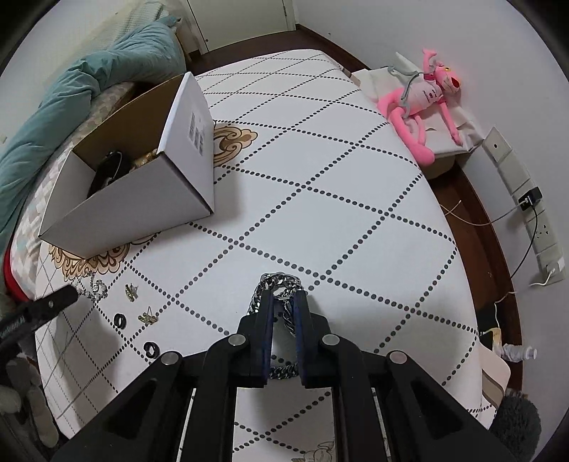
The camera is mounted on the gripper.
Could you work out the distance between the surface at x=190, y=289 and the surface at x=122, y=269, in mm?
I get 80 mm.
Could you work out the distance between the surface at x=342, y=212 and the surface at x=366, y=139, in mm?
I get 78 mm.
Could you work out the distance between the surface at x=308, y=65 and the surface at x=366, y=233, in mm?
I get 258 mm.
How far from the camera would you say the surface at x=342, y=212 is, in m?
Roughly 0.145 m from the viewpoint.
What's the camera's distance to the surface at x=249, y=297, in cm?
That's 13.4 cm.
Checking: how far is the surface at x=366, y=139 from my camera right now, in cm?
It's 16.5 cm away.
